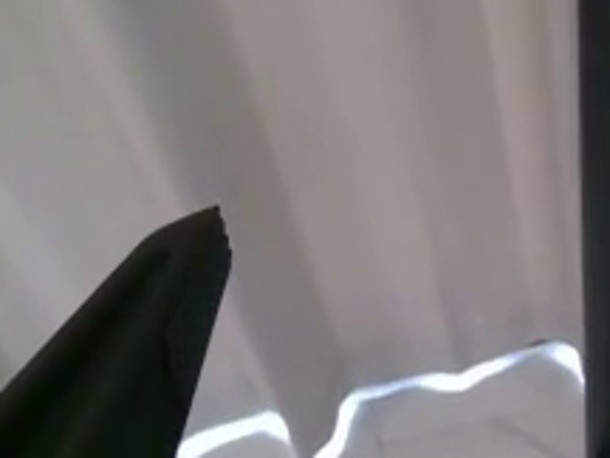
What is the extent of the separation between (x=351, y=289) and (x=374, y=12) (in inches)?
15.74

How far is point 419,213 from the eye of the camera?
3.734 feet

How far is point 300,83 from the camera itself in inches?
40.33

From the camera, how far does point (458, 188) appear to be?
1116mm

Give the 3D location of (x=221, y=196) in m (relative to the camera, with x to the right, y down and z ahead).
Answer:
(-0.083, -0.034, 1.037)

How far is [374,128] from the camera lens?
1059 millimetres

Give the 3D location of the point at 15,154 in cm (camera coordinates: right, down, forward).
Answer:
(-28.9, -7.6, 103.0)

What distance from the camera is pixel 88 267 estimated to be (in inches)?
44.65

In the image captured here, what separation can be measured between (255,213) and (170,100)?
187 millimetres

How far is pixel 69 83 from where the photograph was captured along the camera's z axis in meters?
0.973

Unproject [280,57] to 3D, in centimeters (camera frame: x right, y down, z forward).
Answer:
(-2.0, -18.0, 100.5)

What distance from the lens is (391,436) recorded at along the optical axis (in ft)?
4.205

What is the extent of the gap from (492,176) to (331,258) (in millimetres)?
233

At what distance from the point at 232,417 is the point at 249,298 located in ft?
0.931

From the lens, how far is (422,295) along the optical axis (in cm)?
123.3

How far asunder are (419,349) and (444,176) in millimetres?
306

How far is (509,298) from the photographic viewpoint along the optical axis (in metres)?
1.238

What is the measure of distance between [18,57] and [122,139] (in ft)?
0.399
